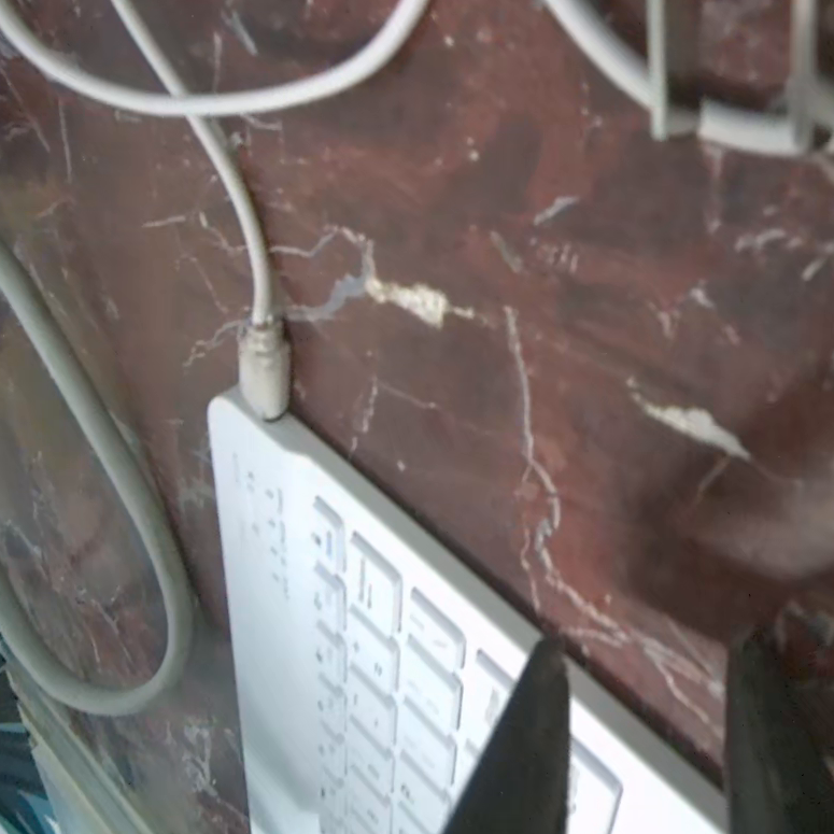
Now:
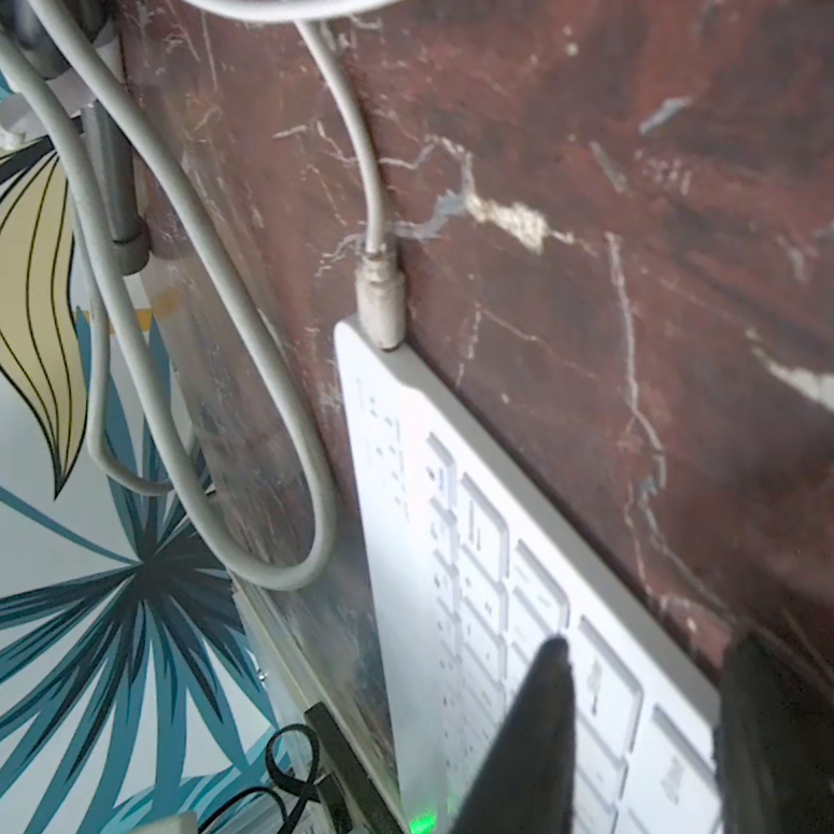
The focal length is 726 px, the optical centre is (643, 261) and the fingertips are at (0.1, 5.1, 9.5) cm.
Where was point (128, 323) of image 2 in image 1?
out of view
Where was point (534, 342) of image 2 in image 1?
[433, 409]
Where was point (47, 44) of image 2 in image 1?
out of view
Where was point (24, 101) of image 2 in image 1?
out of view
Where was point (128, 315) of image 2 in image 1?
out of view
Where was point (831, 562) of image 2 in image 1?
[702, 566]
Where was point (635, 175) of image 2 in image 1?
[530, 258]
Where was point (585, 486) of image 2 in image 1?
[484, 537]
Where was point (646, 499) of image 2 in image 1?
[541, 541]
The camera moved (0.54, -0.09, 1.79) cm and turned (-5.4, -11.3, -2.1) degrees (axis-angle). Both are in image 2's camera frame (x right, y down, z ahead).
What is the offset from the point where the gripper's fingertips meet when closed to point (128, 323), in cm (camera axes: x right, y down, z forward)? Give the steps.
Match in image 1: out of view, so can't triangulate
Depth: about 24.3 cm
Right of the camera = (x - centre x) * depth / focal length = (128 - 643) * 24.3 / 726 = -17.2 cm
Down from the camera = (y - centre y) * depth / focal length = (323 - 261) * 24.3 / 726 = 2.1 cm
Offset = (right, down, depth) - fingertips = (-17.2, 2.1, 24.3) - (0.1, 5.1, 9.5) = (-17.3, -3.0, 14.8) cm
Between the fingers? no
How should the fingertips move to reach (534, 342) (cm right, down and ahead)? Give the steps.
Match in image 1: (433, 409)
Lens distortion: small
Corrected for the turn = (433, 409) rotated by (5.4, 11.3, 2.1) degrees = (580, 330)
Parallax in x = 580 - 534 = 46 px
Pixels from centre = 580 - 643 = -63 px
Depth = (focal length * move right - pixels from centre * move ahead) / parallax = (726 * 0.54 - (-63) * 1.79) / 46 = (392.04 - (-112.77)) / 46 = 504.81 / 46 = 11.0 cm
Right of the camera = (x - centre x) * depth / focal length = (534 - 643) * 11.0 / 726 = -1.7 cm
Down from the camera = (y - centre y) * depth / focal length = (342 - 261) * 11.0 / 726 = 1.2 cm
Offset = (right, down, depth) - fingertips = (-1.7, 1.2, 11.0) - (0.1, 5.1, 9.5) = (-1.8, -3.9, 1.5) cm
Between the fingers? no
